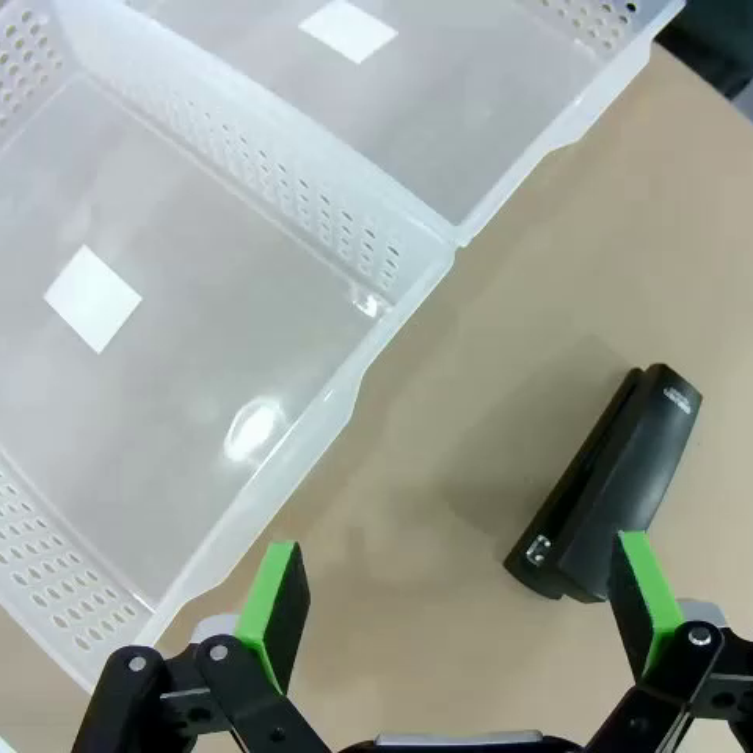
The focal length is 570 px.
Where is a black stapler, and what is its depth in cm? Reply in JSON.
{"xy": [614, 479], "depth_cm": 22.7}
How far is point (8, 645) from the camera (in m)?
0.209
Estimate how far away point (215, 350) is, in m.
0.250
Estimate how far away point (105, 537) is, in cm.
22.8
